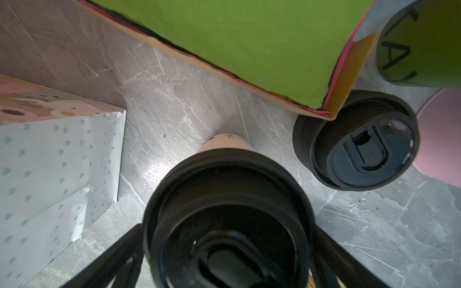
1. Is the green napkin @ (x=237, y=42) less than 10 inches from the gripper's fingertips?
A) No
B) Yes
B
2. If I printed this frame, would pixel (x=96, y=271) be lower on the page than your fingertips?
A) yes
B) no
A
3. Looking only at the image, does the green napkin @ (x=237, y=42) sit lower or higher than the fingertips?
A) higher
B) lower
A
